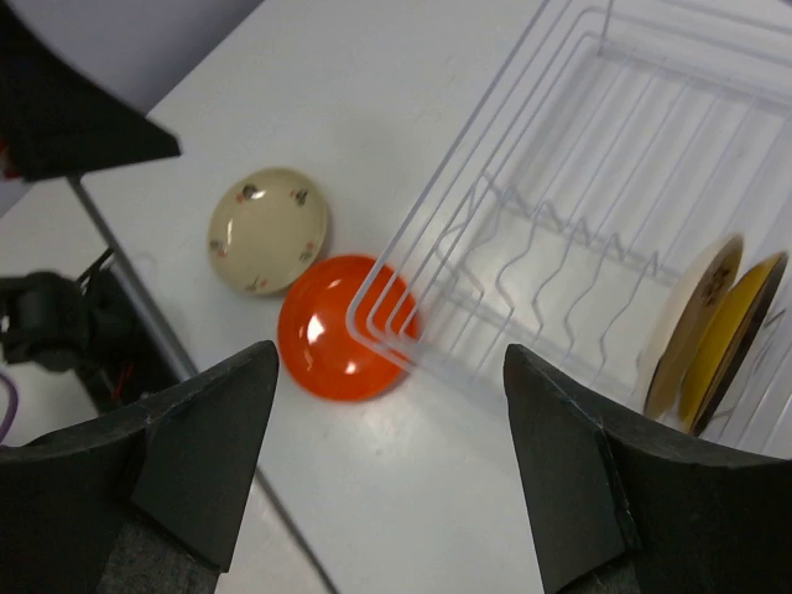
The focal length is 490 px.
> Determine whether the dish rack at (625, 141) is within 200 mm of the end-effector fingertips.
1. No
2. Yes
1
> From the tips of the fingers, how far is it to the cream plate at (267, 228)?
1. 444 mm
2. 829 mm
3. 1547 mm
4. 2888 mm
1
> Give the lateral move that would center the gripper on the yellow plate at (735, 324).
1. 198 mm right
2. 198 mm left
1
